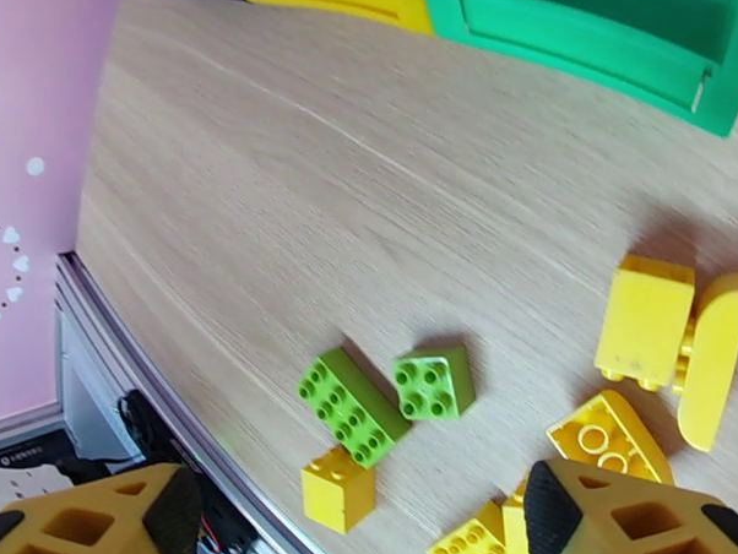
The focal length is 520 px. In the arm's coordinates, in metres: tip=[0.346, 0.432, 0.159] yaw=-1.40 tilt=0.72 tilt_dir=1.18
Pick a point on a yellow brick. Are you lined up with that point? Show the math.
Yellow brick: pixel (336, 484)
Going straight down, the gripper lands at: (568, 317)
Gap right in the image ~ -0.111 m
Gap up in the image ~ -0.109 m
Image right, in the arm's axes = (cos(yaw), sin(yaw)) = (cos(-1.40), sin(-1.40)) = (0.170, -0.985)
Image up, in the arm's axes = (-sin(yaw), cos(yaw)) = (0.985, 0.170)
Move = gap right * image right + gap up * image up = -0.111 * (0.170, -0.985) + (-0.109) * (0.985, 0.170) = (-0.126, 0.091) m
Goal = tip + move = (0.346, 0.432) + (-0.126, 0.091) = (0.220, 0.523) m
Distance to move = sqrt((-0.126)**2 + 0.091**2) = 0.155 m
Lined up (within 0.02 m)? 0.155 >= 0.02, so no
